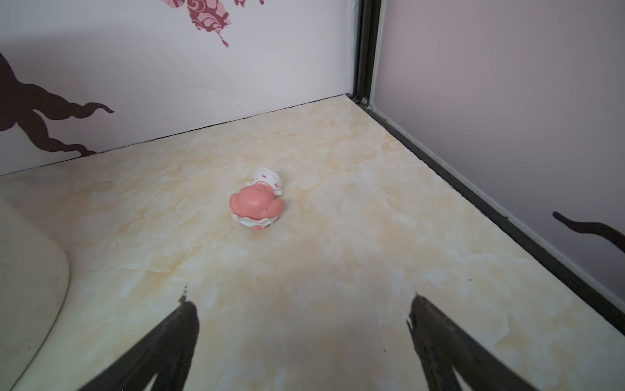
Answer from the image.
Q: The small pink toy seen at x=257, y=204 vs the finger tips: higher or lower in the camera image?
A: higher
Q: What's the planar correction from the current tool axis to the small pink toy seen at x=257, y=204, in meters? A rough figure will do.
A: left: 0.05 m and down: 0.03 m
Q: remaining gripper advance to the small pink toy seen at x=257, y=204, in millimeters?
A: 135 mm
